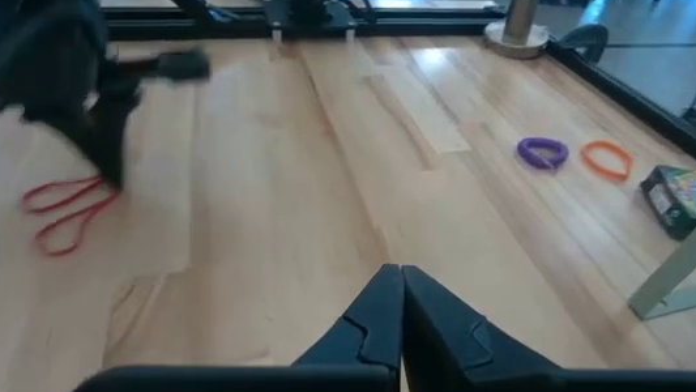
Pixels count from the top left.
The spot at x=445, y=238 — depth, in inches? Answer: It's 13in away.
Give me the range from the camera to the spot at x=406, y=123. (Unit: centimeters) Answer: Roughly 47cm from the viewpoint.
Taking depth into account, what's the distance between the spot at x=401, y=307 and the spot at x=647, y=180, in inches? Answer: About 16in, straight-line.
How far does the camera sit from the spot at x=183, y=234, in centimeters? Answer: Estimated at 32cm.
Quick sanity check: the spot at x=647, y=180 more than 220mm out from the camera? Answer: Yes.
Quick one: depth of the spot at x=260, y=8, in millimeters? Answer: Looks like 659mm.
